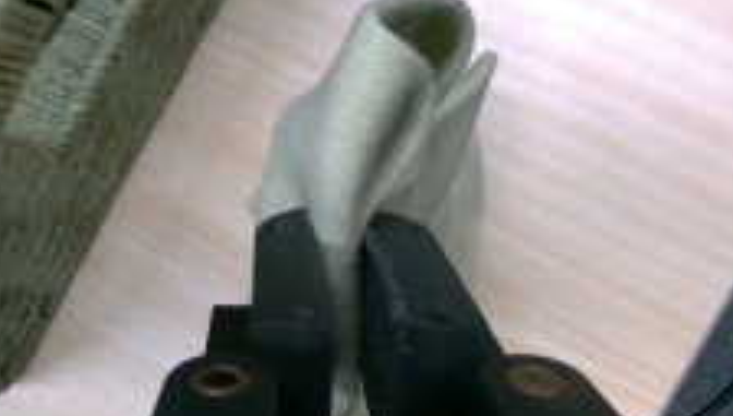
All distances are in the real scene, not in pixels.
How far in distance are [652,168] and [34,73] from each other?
0.633 feet

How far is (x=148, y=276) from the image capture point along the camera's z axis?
0.244 metres

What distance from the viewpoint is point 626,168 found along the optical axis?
247 mm

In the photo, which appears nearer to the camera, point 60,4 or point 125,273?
point 60,4

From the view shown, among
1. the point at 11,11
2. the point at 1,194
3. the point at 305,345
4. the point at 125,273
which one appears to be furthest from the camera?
the point at 125,273

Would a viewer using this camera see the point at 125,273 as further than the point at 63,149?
Yes

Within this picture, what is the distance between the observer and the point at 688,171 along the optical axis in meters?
0.247

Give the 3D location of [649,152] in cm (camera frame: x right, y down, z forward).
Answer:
(9.1, -1.8, 24.7)

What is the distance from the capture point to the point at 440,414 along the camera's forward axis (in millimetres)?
79

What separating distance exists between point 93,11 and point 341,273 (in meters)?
0.181

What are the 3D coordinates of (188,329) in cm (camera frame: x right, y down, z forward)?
(-6.3, 4.3, 24.4)

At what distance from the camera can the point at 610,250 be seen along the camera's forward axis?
0.808ft

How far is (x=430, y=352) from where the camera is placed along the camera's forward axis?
3.06 inches

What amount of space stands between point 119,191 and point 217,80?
0.052 metres

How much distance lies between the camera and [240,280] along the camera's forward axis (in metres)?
0.244

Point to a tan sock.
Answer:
(384, 113)

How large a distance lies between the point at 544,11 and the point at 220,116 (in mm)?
114

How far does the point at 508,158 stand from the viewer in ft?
0.808
